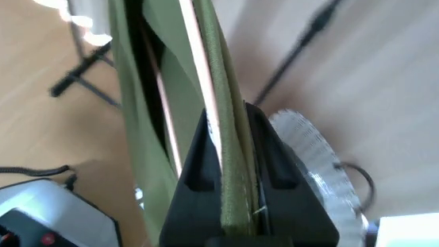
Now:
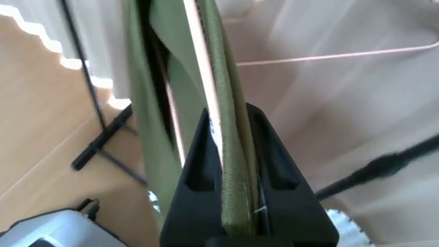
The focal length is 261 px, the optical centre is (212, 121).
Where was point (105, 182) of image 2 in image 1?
[83, 108]
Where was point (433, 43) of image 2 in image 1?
out of view
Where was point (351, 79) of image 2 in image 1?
out of view
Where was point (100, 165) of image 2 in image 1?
[79, 93]
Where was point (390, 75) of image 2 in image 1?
out of view
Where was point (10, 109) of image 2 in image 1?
out of view
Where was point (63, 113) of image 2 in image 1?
[40, 43]
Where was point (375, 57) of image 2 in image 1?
out of view
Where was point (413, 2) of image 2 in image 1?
out of view
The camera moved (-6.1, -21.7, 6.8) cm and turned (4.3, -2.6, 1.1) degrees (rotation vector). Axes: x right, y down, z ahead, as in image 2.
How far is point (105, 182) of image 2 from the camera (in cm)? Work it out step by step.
Match in image 1: (83, 108)
Lens distortion: small
Corrected for the turn = (83, 108) rotated by (-4.3, 2.6, -1.1) degrees = (97, 130)
Disparity in y = 130 - 182 = -52 px
Pixels from centre = 130 - 121 = 9 px
Depth = (focal length · move down - pixels from centre · move ahead) / disparity = (261 · (-21.7) - 9 · 6.8) / (-52) = (-5663.7 - 61.2) / (-52) = -5724.9 / (-52) = 110.1 cm
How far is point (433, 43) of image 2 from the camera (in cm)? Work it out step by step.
Match in image 1: out of view, so can't triangulate
Estimated depth ≈ 45.5 cm
